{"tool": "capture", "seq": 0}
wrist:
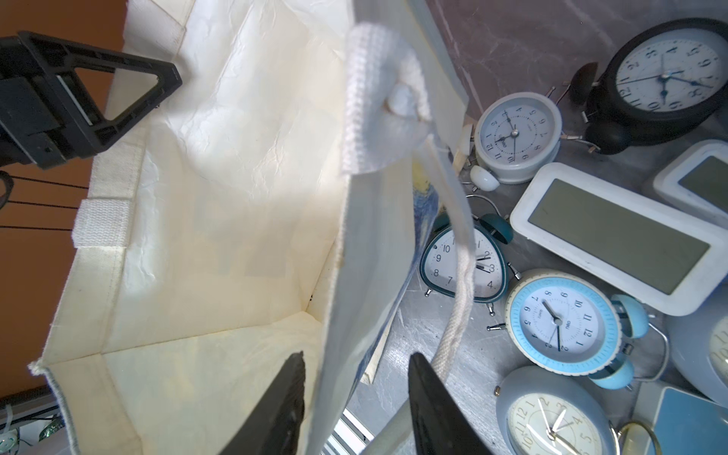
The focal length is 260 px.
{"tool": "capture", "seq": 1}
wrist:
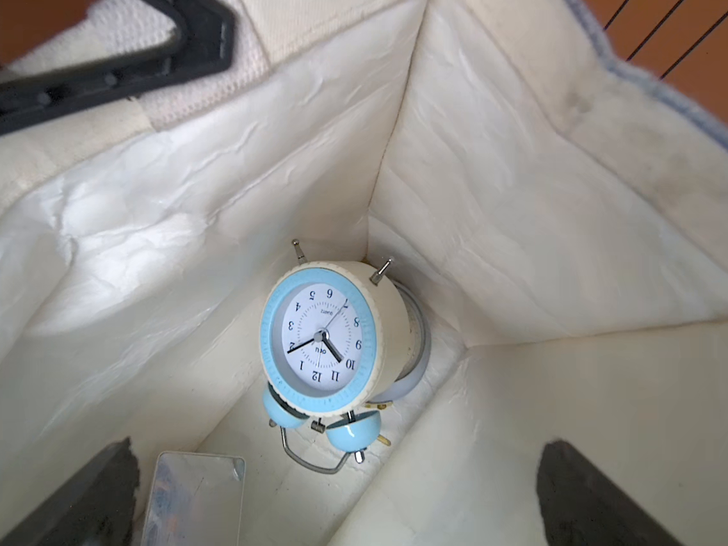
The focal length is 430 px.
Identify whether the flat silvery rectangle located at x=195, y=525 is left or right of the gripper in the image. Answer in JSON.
{"estimate": "left"}
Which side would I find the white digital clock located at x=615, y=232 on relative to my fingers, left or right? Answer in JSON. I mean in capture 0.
{"estimate": "right"}
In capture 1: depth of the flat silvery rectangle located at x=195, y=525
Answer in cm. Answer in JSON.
{"estimate_cm": 26.9}
